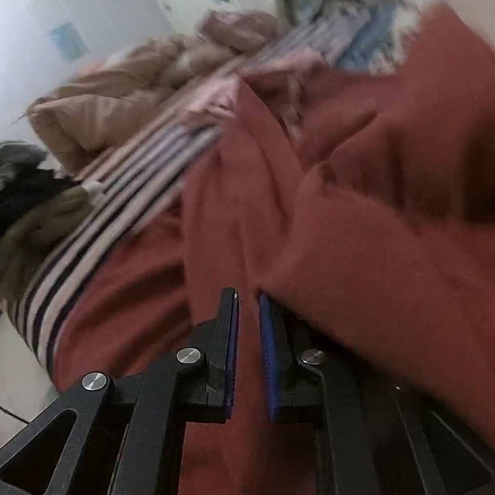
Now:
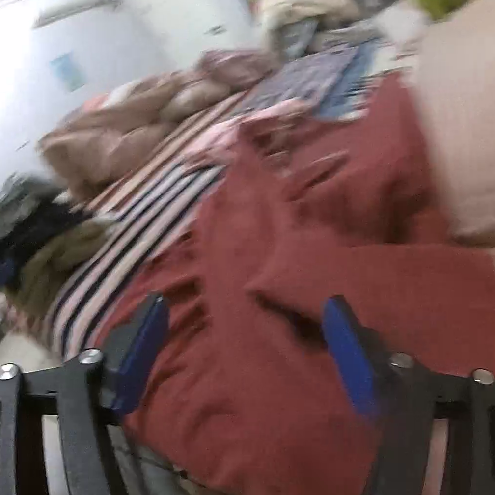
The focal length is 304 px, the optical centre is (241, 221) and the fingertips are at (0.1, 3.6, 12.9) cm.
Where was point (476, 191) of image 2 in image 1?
out of view
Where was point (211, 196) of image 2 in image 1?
[206, 160]
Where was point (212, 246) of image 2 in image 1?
[202, 222]
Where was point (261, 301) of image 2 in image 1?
[273, 304]
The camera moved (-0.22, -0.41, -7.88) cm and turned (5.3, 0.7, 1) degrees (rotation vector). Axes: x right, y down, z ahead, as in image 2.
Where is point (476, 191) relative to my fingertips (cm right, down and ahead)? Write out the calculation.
In image 1: out of view, so can't triangulate
Estimated depth ≈ 14.1 cm
Right of the camera ≈ 14.0 cm
Down from the camera ≈ -1.8 cm
Offset = (right, down, depth) − fingertips = (14.0, -1.8, 14.1) − (0.1, 3.6, 12.9) = (13.9, -5.4, 1.2) cm
Between the fingers? no
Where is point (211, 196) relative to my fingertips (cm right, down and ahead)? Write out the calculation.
In image 1: (206, 160)
Lens distortion: small
Without the rotation = (206, 160) rotated by (-5.3, -0.7, -1) degrees = (202, 189)
Shift in x = 202 − 211 = -9 px, too small to triangulate
Estimated depth ≈ 36.8 cm
Right of the camera = (x − centre x) × depth ÷ focal length = (211 − 241) × 36.8 ÷ 304 = -3.6 cm
Down from the camera = (y − centre y) × depth ÷ focal length = (196 − 221) × 36.8 ÷ 304 = -3.0 cm
Offset = (right, down, depth) − fingertips = (-3.6, -3.0, 36.8) − (0.1, 3.6, 12.9) = (-3.7, -6.6, 23.9) cm
Between the fingers? no
